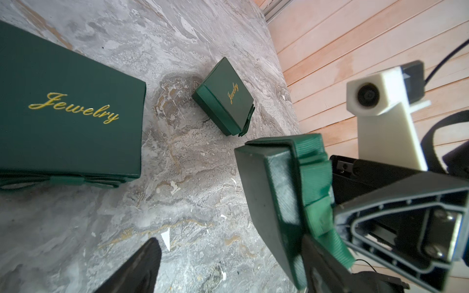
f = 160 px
Image up/down needed from the gripper axis for the small green box at (222,96):
up
sensor-to-small green box at (222,96) distance:
9.1 in
left or right from the fingertips to the small green box at (222,96):
left
